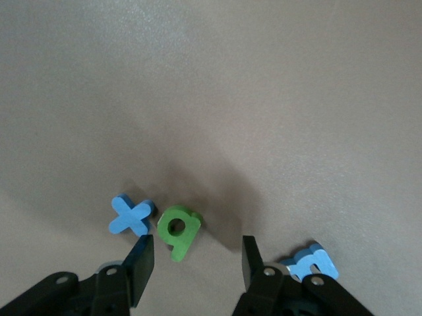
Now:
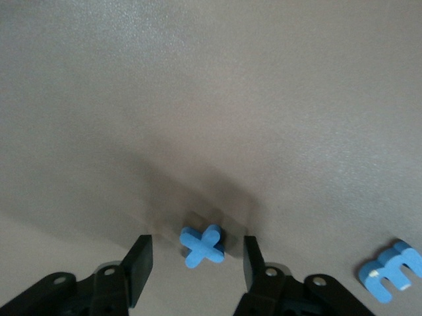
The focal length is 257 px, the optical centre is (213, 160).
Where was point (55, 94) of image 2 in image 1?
[12, 36]
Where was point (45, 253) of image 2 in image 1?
out of view
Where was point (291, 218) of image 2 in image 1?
[219, 202]
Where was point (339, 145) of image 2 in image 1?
[273, 140]
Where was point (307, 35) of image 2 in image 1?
[257, 32]
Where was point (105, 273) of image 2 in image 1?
on the gripper
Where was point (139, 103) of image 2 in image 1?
[93, 62]
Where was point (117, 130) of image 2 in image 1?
[68, 83]
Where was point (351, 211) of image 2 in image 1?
[275, 206]
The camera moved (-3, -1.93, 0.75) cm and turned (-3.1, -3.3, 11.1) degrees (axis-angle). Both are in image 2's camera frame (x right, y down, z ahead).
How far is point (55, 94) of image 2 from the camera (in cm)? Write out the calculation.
Match in image 1: (12, 36)
Lens distortion: small
Without the rotation = (12, 36) rotated by (3.1, 3.3, -11.1) degrees = (10, 64)
Disparity in x = 10 - 55 = -45 px
Pixels from centre = 10 - 213 = -203 px
Depth = (focal length · move right - pixels from centre · move ahead) / disparity = (257 · (-3) - (-203) · 0.75) / (-45) = (-771 - (-152.25)) / (-45) = -618.75 / (-45) = 13.8 cm
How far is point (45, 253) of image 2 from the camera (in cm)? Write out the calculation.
Match in image 1: out of view, so can't triangulate
Depth by eye ≈ 16.3 cm
